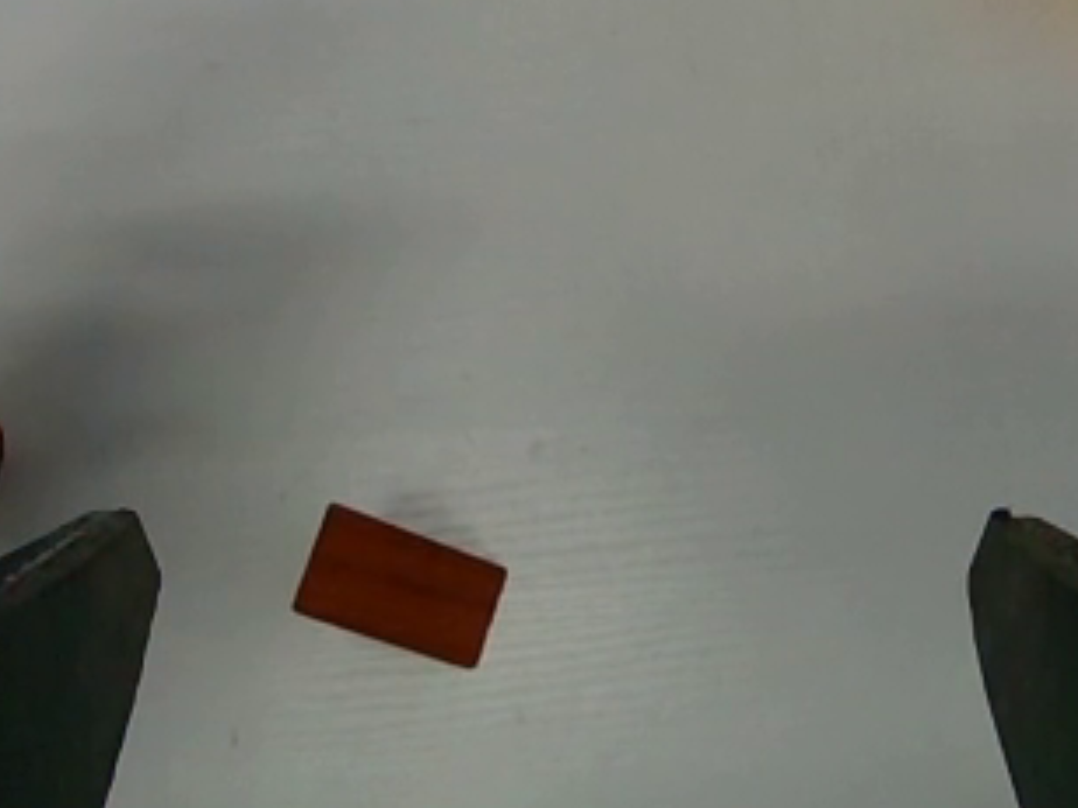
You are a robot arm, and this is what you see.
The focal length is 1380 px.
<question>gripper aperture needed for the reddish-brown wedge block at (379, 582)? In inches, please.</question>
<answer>Roughly 1.1 in.</answer>
